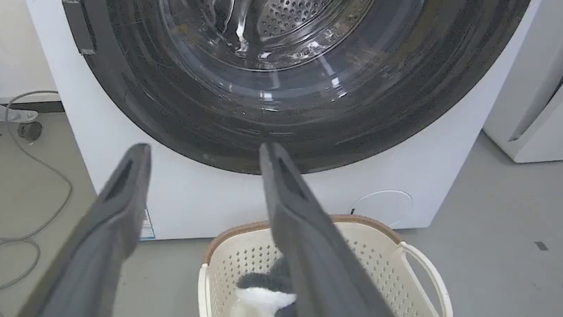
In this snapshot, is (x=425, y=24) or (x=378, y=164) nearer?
(x=425, y=24)

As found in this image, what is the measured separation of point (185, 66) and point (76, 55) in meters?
0.135

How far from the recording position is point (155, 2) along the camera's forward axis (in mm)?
369

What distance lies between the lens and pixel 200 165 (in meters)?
0.526

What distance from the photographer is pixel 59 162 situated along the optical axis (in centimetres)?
83.6

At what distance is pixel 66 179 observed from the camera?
31.29 inches

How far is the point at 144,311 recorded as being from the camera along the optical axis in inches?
22.72

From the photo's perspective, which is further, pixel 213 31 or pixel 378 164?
pixel 378 164

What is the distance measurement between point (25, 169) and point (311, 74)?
80.2cm

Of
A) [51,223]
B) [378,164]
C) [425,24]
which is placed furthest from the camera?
[51,223]

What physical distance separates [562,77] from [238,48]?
69.7 centimetres

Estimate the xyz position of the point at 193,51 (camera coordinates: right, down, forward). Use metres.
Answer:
(-0.114, -0.140, 0.430)

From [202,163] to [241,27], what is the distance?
0.194m

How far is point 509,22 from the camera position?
40.1cm

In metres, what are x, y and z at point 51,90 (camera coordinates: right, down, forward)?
(-0.708, -0.206, 0.938)

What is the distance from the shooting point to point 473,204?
2.699 ft

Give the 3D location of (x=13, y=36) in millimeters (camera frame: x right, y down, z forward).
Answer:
(-752, -342, 818)

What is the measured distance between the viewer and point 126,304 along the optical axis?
58.0cm

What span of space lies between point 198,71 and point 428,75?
11.17 inches

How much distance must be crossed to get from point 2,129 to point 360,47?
1081mm

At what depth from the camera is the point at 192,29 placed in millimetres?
416

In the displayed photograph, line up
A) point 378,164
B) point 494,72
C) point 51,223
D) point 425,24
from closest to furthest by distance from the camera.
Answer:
point 425,24 → point 494,72 → point 378,164 → point 51,223
